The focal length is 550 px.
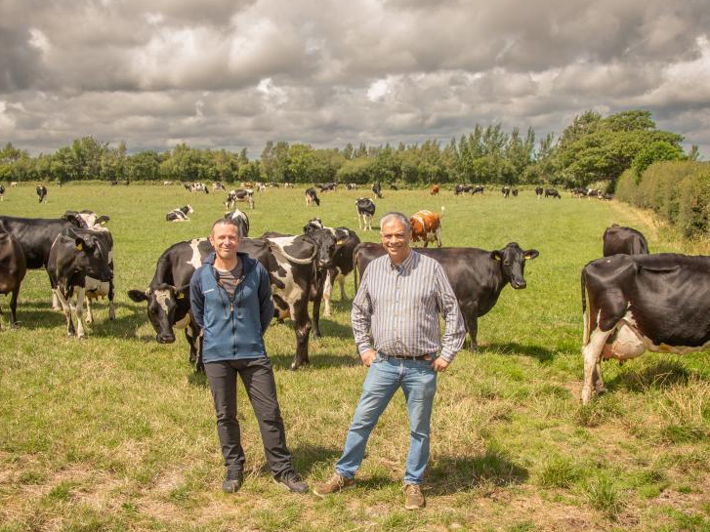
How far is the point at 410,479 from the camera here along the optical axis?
5.07 metres

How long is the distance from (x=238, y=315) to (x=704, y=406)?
5.71 meters

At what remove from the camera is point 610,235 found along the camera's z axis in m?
14.4

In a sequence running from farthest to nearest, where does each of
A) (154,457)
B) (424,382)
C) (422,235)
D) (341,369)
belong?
1. (422,235)
2. (341,369)
3. (154,457)
4. (424,382)

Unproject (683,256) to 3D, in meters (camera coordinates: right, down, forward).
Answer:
(4.43, -0.13, 7.60)

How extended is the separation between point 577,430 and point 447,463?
1.93m

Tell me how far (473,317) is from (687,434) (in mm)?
3942

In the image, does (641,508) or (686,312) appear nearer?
(641,508)

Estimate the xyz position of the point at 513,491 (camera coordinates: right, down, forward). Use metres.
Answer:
(1.54, 2.20, 5.43)

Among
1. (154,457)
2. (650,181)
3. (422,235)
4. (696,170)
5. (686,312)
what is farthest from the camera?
(650,181)

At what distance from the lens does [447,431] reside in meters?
6.47

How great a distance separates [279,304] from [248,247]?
1113 millimetres

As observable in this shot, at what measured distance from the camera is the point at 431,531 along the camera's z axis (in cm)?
475

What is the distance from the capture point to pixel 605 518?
4988mm

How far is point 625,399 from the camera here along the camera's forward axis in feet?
24.6

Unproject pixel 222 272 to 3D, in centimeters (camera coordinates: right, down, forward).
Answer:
(-127, 7, 519)

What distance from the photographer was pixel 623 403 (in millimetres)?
7381

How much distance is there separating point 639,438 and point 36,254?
1235cm

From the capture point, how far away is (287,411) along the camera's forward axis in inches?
278

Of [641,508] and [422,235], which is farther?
[422,235]

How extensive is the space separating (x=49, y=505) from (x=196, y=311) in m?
2.16

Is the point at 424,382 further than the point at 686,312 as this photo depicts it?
No

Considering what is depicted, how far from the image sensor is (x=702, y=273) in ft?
23.7
